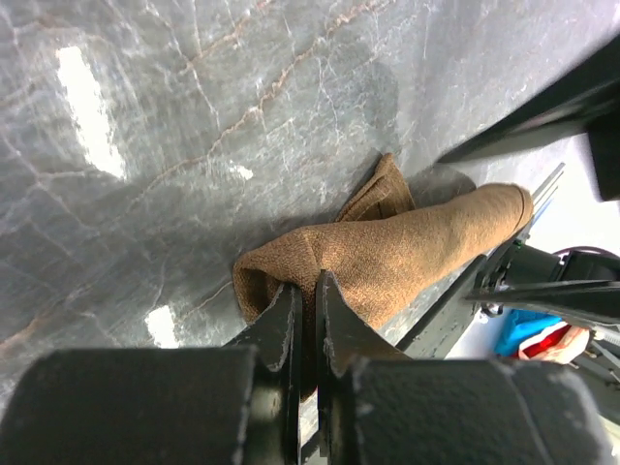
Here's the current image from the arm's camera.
**Question:** As seen in the photo, which lies farther from the camera: the spot at (322,147) or the spot at (452,26)?
a. the spot at (322,147)
b. the spot at (452,26)
**Answer:** b

**Question:** How far back from the lens is the spot at (141,244)?
a. 4.2 centimeters
b. 10.9 centimeters
c. 6.7 centimeters
**Answer:** b

**Question:** The spot at (499,231) is less than 16 centimeters from camera, true?
a. Yes
b. No
**Answer:** b

**Question:** How much is the distance from the spot at (141,244) to the spot at (482,271)?
a. 24.8 centimeters
b. 42.7 centimeters
**Answer:** b

**Question:** Estimate the camera's range to the spot at (318,287).
a. 46.2 centimeters
b. 24.2 centimeters
c. 12.6 centimeters
**Answer:** c

**Question:** Compute the depth of the spot at (34,210) in camera coordinates.
a. 8.6 centimeters
b. 4.5 centimeters
c. 2.4 centimeters
**Answer:** a

**Question:** What's the spatial distance between the spot at (318,287) and the spot at (452,26)?
a. 16.4 centimeters
b. 7.7 centimeters
**Answer:** a

